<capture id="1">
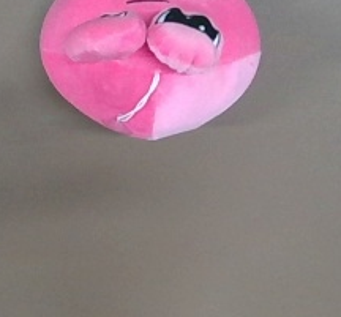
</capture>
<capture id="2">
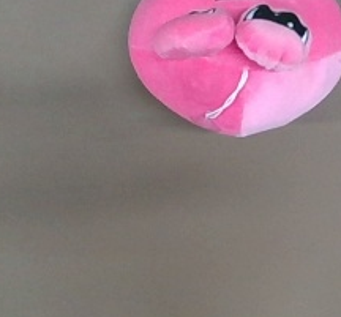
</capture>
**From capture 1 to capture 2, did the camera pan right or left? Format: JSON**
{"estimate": "left"}

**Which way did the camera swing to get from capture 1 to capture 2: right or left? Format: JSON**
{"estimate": "left"}

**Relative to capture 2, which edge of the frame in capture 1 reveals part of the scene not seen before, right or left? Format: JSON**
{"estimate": "right"}

